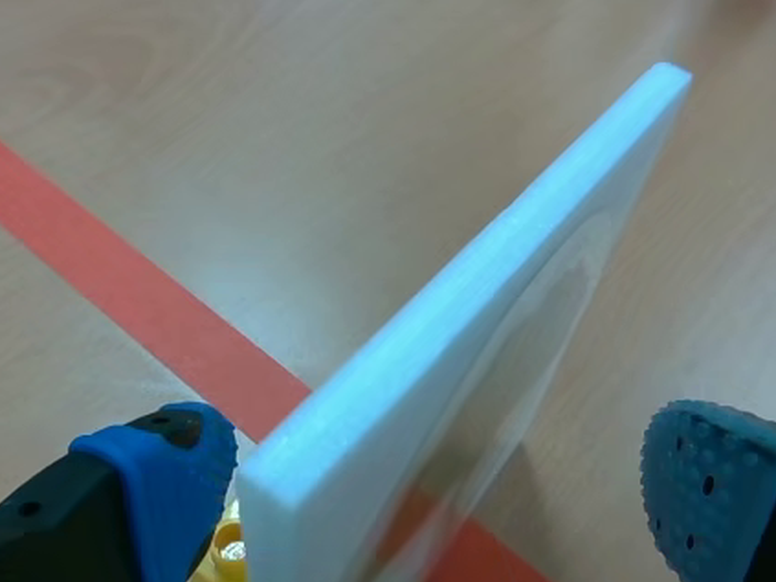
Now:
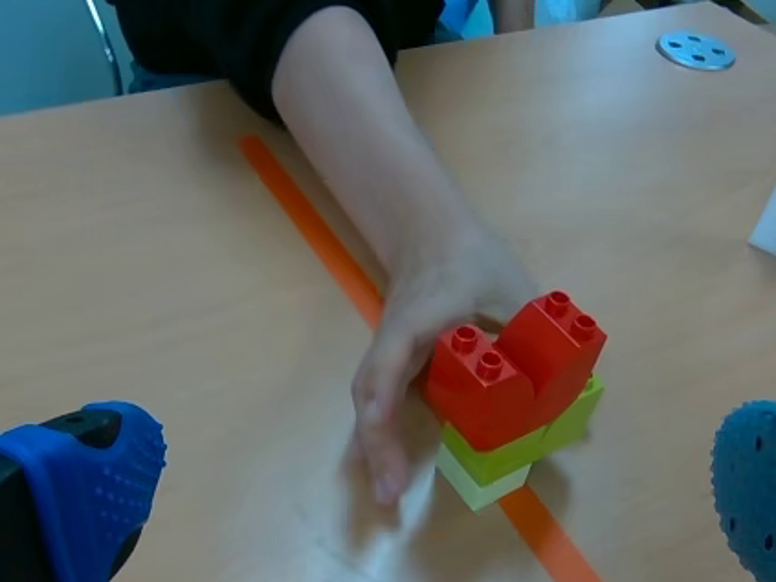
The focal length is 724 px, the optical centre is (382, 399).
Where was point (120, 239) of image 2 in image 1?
out of view
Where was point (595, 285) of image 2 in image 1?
[387, 40]
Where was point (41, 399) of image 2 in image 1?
out of view
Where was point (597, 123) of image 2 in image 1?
out of view
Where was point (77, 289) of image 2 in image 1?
out of view
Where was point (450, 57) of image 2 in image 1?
out of view
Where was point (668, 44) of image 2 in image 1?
out of view
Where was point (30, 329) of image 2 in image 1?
out of view
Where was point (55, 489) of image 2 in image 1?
on the gripper
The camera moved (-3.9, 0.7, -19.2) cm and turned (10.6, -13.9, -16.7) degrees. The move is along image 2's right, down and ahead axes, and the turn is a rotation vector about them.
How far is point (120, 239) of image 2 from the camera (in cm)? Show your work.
Match in image 1: out of view, so can't triangulate
Depth by eye: about 45.3 cm
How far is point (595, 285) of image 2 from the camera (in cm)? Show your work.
Match in image 1: (387, 40)
Lens distortion: small
With the camera's turn undone = (387, 40) rotated by (-10.6, 13.9, 16.7) degrees = (641, 222)
Parallax in y = 222 - 285 = -63 px
Pixels from centre = 222 - 399 = -177 px
Depth = (focal length * move down - pixels from centre * move ahead) / parallax = (724 * 0.7 - (-177) * (-19.2)) / (-63) = (506.8 - 3398.4) / (-63) = -2891.6 / (-63) = 45.9 cm
